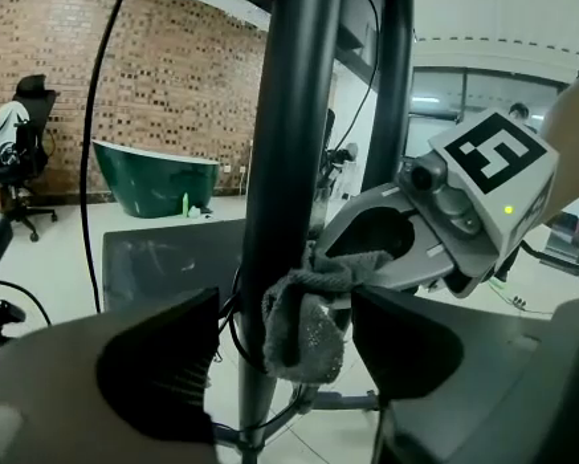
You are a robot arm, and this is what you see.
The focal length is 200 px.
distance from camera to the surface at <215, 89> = 196 cm
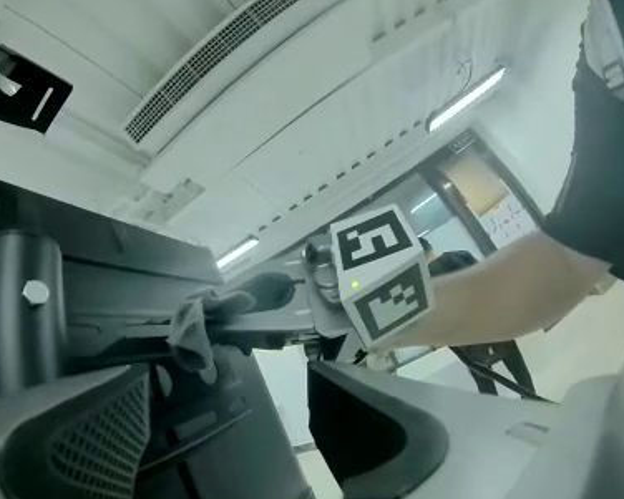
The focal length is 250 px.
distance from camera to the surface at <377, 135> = 291 cm
